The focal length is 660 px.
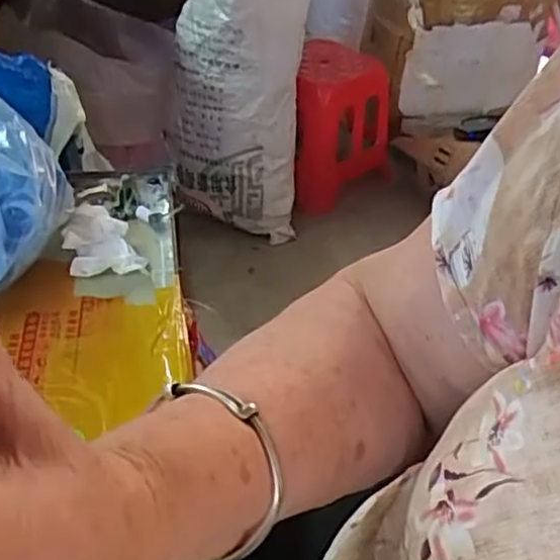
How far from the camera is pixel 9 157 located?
16.87 inches

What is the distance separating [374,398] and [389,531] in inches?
2.52

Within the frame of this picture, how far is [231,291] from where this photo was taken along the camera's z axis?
1555mm

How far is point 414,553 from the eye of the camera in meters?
0.23

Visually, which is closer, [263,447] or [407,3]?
[263,447]

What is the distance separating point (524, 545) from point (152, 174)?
0.45 m

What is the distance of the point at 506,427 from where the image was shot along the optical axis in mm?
214

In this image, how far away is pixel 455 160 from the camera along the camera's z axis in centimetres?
168.6

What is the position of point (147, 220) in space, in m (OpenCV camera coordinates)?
(-0.105, -0.047, 0.523)

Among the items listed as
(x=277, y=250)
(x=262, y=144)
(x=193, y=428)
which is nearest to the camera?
(x=193, y=428)

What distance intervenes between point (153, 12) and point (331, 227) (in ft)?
2.29

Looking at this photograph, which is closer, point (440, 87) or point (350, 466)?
point (350, 466)

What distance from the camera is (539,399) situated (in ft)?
0.67

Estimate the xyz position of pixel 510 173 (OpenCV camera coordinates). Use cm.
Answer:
(8.6, -4.0, 24.5)

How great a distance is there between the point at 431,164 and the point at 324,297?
1614mm

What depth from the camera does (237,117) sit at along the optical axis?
146.8cm

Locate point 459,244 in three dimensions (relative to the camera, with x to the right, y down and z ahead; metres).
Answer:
(0.073, -0.015, 0.267)

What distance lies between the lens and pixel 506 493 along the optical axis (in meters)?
0.20

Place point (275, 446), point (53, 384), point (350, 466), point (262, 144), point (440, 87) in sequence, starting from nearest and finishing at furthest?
point (275, 446) < point (350, 466) < point (53, 384) < point (262, 144) < point (440, 87)

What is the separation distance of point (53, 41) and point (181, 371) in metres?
1.15

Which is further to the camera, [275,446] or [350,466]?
[350,466]

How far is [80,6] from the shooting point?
1.48 meters
